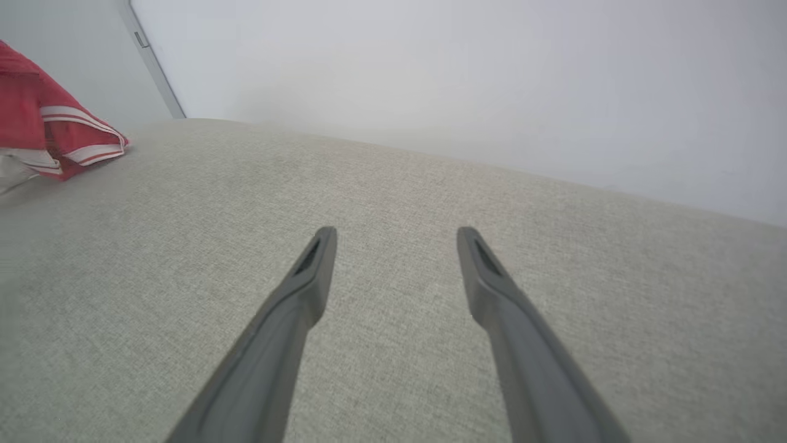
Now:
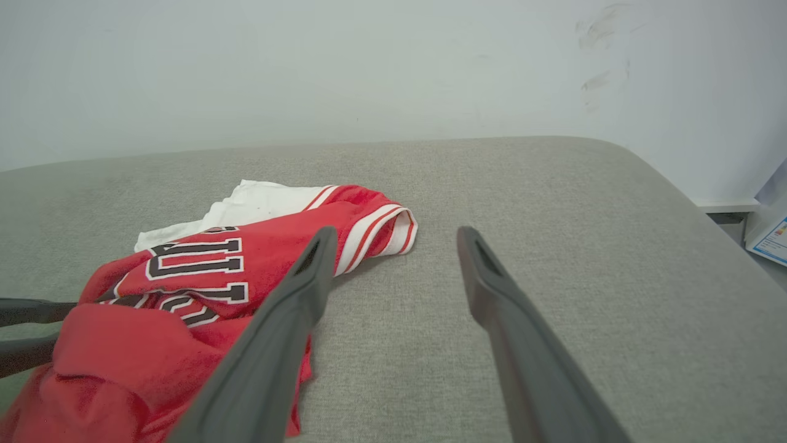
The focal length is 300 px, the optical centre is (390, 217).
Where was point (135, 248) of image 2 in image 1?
hidden
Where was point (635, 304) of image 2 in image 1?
out of view
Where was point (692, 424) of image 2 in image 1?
out of view
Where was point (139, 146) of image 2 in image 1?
[305, 120]
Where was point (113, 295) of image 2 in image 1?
hidden
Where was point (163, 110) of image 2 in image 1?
[339, 89]
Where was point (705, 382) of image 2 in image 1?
out of view
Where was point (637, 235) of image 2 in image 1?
out of view
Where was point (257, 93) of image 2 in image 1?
[444, 89]
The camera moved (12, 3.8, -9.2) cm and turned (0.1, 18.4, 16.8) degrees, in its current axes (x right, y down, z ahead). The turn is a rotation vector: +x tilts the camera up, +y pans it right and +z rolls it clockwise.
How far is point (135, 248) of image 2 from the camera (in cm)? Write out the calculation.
In image 1: hidden, so can't triangulate
Estimated depth ≈ 26.9 cm
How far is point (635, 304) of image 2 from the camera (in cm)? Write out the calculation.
In image 1: out of view, so can't triangulate
Estimated depth ≈ 21.4 cm
